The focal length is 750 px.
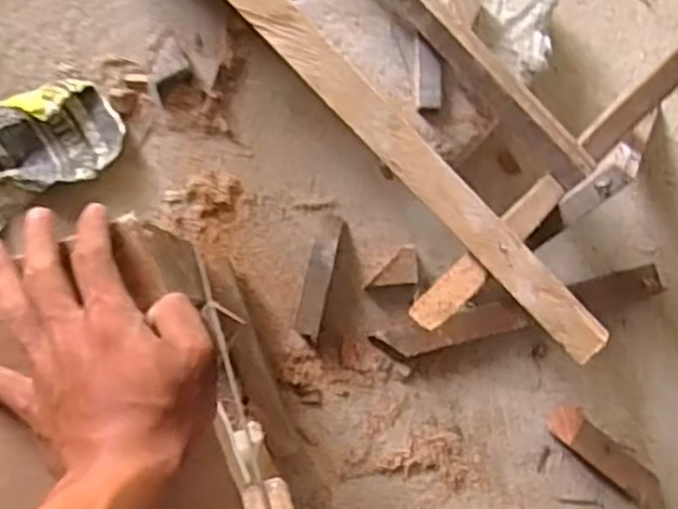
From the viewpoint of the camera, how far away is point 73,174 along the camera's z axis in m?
0.660

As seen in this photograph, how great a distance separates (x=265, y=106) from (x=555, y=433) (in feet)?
1.285

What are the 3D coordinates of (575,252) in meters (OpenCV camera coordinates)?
(0.218, -0.002, 0.672)

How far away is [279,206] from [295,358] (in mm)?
134

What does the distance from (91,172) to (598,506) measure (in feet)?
1.738

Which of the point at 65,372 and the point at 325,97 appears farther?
the point at 325,97

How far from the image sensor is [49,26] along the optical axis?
68.6 cm

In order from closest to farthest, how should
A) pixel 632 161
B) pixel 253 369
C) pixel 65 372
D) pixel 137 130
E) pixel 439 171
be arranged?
pixel 65 372 < pixel 439 171 < pixel 632 161 < pixel 253 369 < pixel 137 130

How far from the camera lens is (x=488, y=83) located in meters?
0.573

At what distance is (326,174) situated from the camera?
0.680m

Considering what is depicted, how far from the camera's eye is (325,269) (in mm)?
644

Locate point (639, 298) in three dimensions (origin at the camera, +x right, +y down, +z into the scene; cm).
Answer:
(27.6, 4.0, 66.4)

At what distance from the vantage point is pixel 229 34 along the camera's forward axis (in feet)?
2.251

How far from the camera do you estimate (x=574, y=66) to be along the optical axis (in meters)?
0.693

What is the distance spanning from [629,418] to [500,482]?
0.132 m

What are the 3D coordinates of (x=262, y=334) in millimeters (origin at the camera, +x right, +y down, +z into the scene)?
(-64, 69, 663)

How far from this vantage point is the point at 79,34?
2.251 ft

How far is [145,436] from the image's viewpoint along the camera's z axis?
0.379 m

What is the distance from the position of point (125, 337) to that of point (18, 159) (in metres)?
0.346

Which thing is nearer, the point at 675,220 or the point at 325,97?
the point at 325,97

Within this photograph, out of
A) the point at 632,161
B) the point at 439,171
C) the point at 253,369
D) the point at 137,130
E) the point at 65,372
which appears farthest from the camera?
the point at 137,130

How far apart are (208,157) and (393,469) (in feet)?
1.039

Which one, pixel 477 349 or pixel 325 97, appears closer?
pixel 325 97
